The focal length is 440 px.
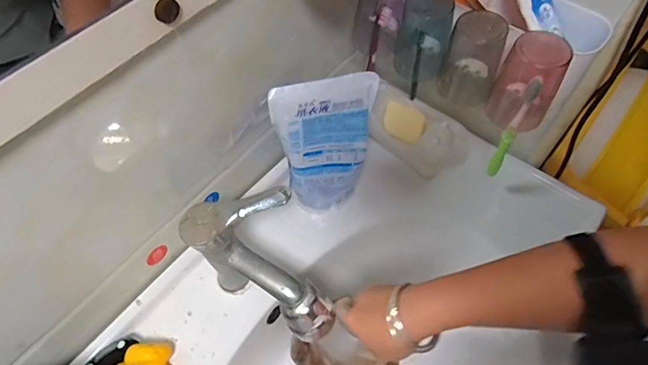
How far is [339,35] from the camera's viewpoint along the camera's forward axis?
1.869 feet

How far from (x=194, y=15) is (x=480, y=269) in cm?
34.2

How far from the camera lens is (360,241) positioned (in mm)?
664

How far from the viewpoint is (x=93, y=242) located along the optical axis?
502 millimetres

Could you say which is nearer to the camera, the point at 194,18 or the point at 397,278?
the point at 194,18

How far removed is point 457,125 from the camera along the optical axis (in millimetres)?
697

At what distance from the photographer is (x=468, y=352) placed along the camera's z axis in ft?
2.048

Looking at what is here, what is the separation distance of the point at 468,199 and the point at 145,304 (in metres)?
0.467

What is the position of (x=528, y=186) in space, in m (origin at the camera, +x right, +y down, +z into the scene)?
(0.302, 0.004, 0.659)

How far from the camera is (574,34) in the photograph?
487 millimetres

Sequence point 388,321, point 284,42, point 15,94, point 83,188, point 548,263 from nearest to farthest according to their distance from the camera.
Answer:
point 15,94
point 548,263
point 388,321
point 83,188
point 284,42

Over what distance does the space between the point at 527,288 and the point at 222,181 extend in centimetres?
37.3

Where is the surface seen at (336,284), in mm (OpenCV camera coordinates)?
(18, 150, 662)

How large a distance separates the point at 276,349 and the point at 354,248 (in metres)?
0.189

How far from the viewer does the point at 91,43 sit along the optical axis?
31.5 cm

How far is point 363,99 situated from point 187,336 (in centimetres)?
35.7

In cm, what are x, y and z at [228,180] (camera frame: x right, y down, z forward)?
(-12.7, -0.4, 58.1)

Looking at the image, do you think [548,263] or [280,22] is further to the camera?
[280,22]

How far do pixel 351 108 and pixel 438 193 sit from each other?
22.7 centimetres

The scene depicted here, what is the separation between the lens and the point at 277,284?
1.528 feet

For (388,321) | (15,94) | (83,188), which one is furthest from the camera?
(83,188)

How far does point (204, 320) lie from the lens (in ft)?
1.815

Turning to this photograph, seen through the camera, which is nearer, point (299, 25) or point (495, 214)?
point (299, 25)
